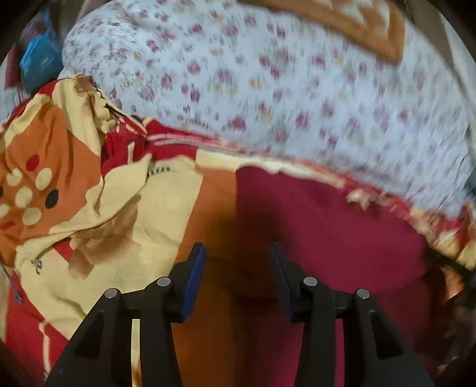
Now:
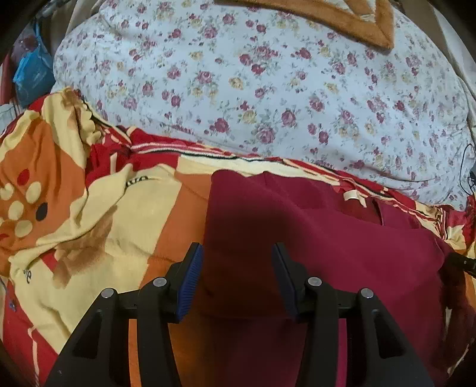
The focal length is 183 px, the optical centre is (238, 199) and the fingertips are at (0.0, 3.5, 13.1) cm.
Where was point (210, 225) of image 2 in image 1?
[237, 219]
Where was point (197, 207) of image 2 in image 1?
[220, 202]
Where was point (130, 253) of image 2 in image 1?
[159, 242]
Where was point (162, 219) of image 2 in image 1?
[187, 211]
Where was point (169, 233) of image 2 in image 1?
[194, 224]
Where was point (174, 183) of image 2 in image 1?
[195, 176]
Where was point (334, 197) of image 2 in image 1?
[339, 199]
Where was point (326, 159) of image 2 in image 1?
[332, 162]
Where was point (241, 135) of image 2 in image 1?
[257, 134]
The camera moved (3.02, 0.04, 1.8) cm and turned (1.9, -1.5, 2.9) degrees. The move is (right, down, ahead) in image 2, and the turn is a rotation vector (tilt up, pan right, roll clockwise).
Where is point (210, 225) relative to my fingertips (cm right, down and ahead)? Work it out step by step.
Same point in image 1: (237, 219)
Lens distortion: small
With the camera's turn undone = (237, 219) rotated by (-1.9, 1.5, -2.9) degrees = (243, 225)
Disparity in x = 243 - 210 = 33 px
Pixels from centre = 243 - 238 = 5 px
Depth = (focal length × move right - pixels from centre × move ahead) / disparity = (183 × 3.02 - 5 × 1.8) / 33 = (552.66 - 9) / 33 = 543.66 / 33 = 16.5 cm
Right of the camera = (x - centre x) × depth / focal length = (210 - 238) × 16.5 / 183 = -2.5 cm
Down from the camera = (y - centre y) × depth / focal length = (225 - 199) × 16.5 / 183 = 2.3 cm
From the fingertips = (right, down, depth) - fingertips = (-2.5, 2.3, 16.5) - (0.0, 3.5, 13.1) = (-2.5, -1.2, 3.4) cm
Between the fingers? no
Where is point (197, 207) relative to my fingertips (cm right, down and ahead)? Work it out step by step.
Same point in image 1: (220, 202)
Lens distortion: small
With the camera's turn undone = (220, 202) rotated by (-1.9, 1.5, -2.9) degrees = (225, 209)
Disparity in x = 225 - 197 = 28 px
Pixels from centre = 225 - 238 = -13 px
Depth = (focal length × move right - pixels from centre × move ahead) / disparity = (183 × 3.02 - (-13) × 1.8) / 28 = (552.66 - (-23.4)) / 28 = 576.06 / 28 = 20.6 cm
Right of the camera = (x - centre x) × depth / focal length = (197 - 238) × 20.6 / 183 = -4.6 cm
Down from the camera = (y - centre y) × depth / focal length = (207 - 199) × 20.6 / 183 = 0.9 cm
From the fingertips = (right, down, depth) - fingertips = (-4.6, 0.9, 20.6) - (0.0, 3.5, 13.1) = (-4.6, -2.6, 7.5) cm
Between the fingers? no
